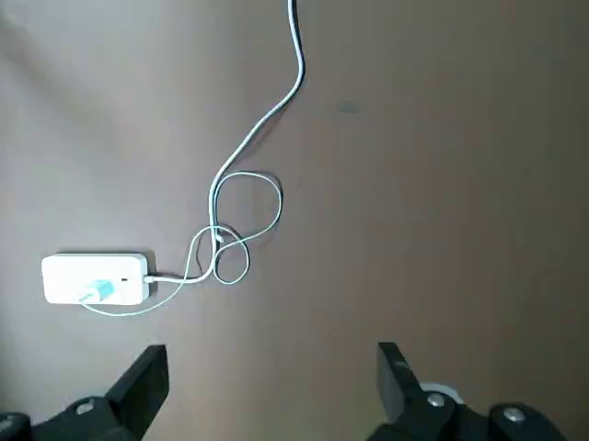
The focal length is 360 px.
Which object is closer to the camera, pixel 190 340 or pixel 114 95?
pixel 114 95

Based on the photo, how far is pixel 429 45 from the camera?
1.880 ft

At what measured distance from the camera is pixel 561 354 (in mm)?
631

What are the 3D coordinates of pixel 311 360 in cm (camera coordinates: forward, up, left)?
(65.8, -25.7, -2.9)

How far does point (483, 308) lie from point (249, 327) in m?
0.420

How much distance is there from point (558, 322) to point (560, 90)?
1.301ft

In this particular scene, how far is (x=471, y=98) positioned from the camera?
1.905 ft

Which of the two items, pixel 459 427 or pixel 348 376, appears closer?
pixel 459 427

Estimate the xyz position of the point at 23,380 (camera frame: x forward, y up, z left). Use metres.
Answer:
(0.694, -0.312, 0.533)

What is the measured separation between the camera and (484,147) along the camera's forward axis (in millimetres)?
590

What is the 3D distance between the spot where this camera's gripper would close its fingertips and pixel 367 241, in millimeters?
486

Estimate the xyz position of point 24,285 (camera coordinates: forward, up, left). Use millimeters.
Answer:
(667, -120, 512)

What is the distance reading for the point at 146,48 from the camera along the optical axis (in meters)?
0.596

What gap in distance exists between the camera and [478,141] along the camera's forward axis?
1.934ft

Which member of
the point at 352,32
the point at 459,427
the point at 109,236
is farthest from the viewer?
the point at 109,236

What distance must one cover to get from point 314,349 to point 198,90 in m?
0.503

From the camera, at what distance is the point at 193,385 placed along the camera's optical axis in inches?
26.66

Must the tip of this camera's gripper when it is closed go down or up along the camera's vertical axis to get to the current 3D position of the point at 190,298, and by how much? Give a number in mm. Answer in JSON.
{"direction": "down", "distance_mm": 85}

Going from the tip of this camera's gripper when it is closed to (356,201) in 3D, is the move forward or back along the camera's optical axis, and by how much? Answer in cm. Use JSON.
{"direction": "forward", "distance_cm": 45.8}

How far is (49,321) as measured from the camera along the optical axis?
2.212 ft

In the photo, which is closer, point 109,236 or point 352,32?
point 352,32

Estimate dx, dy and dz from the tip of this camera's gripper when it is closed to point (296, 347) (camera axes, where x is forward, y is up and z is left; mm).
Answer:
(501, -178, -11)

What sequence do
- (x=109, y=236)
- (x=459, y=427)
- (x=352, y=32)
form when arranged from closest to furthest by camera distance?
(x=459, y=427) < (x=352, y=32) < (x=109, y=236)

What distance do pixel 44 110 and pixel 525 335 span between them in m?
0.939

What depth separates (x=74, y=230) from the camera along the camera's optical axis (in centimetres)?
64.7

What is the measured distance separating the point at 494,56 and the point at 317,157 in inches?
12.90

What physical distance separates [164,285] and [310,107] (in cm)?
41.1
